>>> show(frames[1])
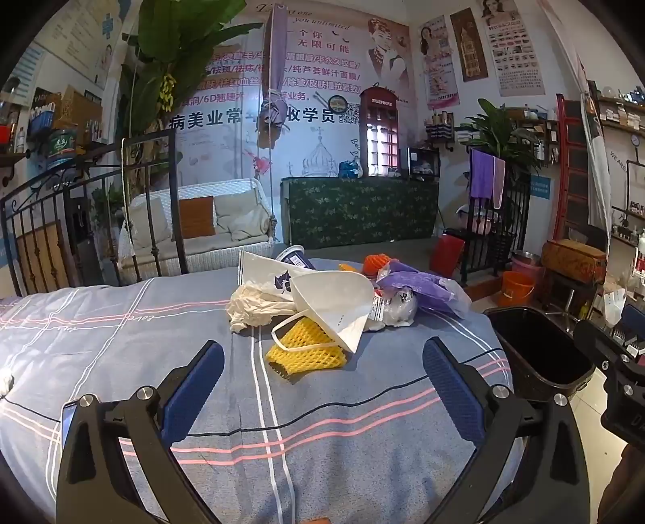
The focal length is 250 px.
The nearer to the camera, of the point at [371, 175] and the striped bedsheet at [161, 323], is the striped bedsheet at [161, 323].
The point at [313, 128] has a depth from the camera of 2.51m.
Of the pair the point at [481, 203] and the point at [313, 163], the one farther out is the point at [313, 163].
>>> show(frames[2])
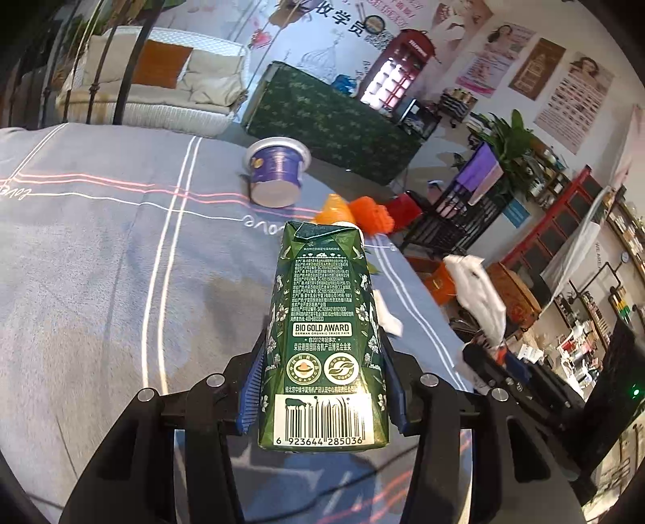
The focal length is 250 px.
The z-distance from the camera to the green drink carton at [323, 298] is 0.11m.
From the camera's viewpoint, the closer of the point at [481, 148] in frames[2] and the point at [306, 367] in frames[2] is the point at [306, 367] in frames[2].
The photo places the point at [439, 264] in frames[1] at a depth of 1.82m.
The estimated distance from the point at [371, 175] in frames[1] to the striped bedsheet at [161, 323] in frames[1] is 2.88m.
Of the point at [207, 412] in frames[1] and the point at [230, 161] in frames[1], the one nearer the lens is the point at [207, 412] in frames[1].
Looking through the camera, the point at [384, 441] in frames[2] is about 0.07m away.
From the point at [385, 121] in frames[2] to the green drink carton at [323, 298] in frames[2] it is 2.69m.
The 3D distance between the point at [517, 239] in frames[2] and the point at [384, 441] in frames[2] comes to 2.45m.
